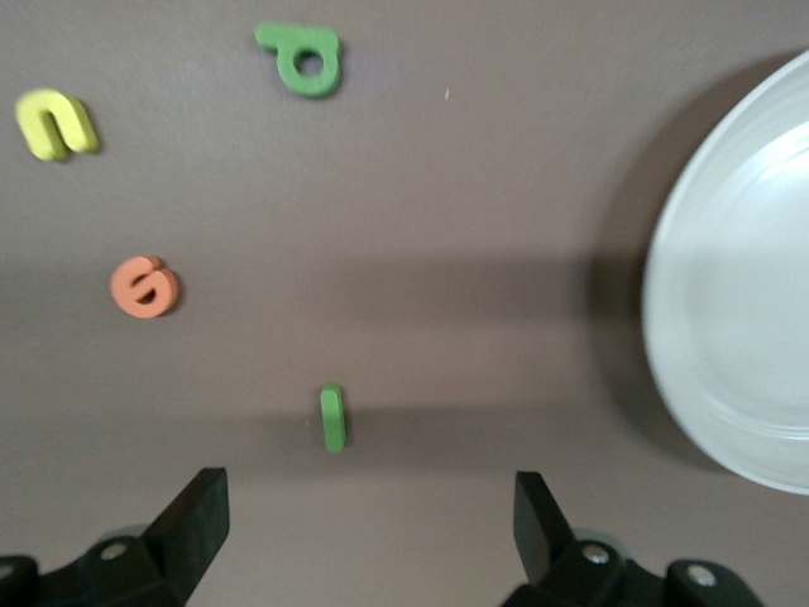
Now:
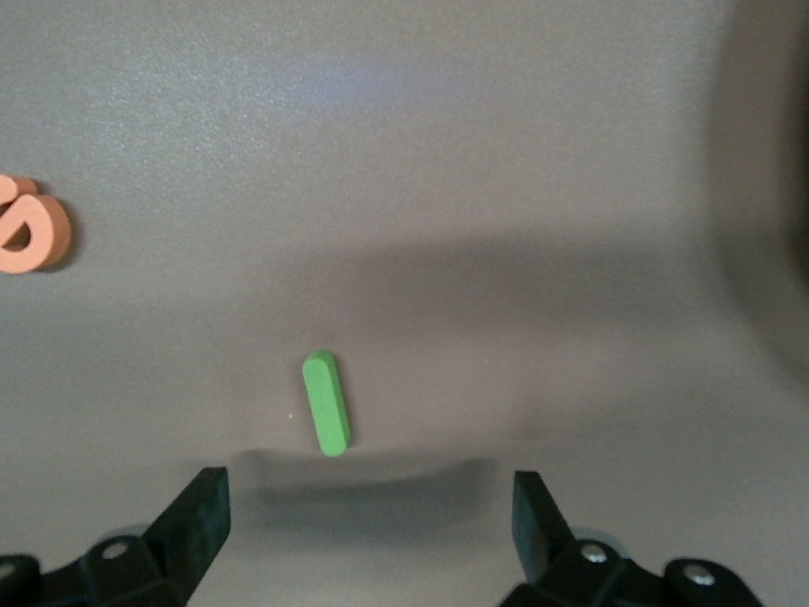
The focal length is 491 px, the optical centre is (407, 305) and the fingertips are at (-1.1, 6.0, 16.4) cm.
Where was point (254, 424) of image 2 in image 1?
[280, 426]
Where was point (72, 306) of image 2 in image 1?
[173, 338]
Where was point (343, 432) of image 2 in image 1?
[342, 438]
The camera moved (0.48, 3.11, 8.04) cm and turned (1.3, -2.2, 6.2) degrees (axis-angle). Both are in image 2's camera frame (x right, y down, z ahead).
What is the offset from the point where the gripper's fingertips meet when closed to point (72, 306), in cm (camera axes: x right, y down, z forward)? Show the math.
Match in image 1: (173, 338)
Lens distortion: small
With the camera's turn undone = (173, 338) rotated by (-1.3, 2.2, -6.2) degrees = (201, 372)
Parallax in x = 201 - 72 = 129 px
Pixels from centre = 201 - 407 = -206 px
Depth = (focal length * move right - pixels from centre * move ahead) / parallax = (491 * 0.48 - (-206) * 8.04) / 129 = (235.68 - (-1656.24)) / 129 = 1891.92 / 129 = 14.7 cm
Right of the camera ~ -10.2 cm
Down from the camera ~ 0.0 cm
Offset = (right, down, depth) - fingertips = (-10.2, 0.0, 14.7) - (-1.1, 6.0, 16.4) = (-9.1, -6.0, -1.7) cm
Between the fingers? no
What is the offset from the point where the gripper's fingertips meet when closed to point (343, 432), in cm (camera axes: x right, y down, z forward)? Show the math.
Match in image 1: (342, 438)
Lens distortion: small
With the camera's turn undone = (342, 438) rotated by (-1.3, 2.2, -6.2) degrees = (376, 455)
Parallax in x = 376 - 343 = 33 px
Pixels from centre = 376 - 407 = -31 px
Depth = (focal length * move right - pixels from centre * move ahead) / parallax = (491 * 0.48 - (-31) * 8.04) / 33 = (235.68 - (-249.24)) / 33 = 484.92 / 33 = 14.7 cm
Right of the camera = (x - centre x) * depth / focal length = (343 - 407) * 14.7 / 491 = -1.9 cm
Down from the camera = (y - centre y) * depth / focal length = (432 - 305) * 14.7 / 491 = 3.8 cm
Offset = (right, down, depth) - fingertips = (-1.9, 3.8, 14.7) - (-1.1, 6.0, 16.4) = (-0.8, -2.2, -1.7) cm
Between the fingers? no
